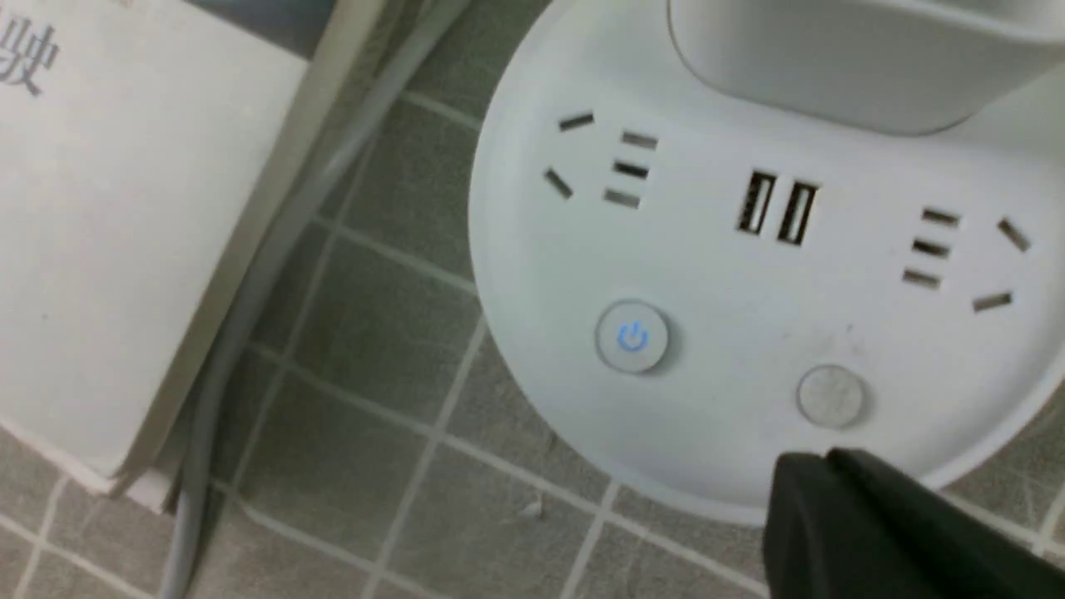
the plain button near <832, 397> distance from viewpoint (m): 0.157
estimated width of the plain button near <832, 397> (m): 0.014
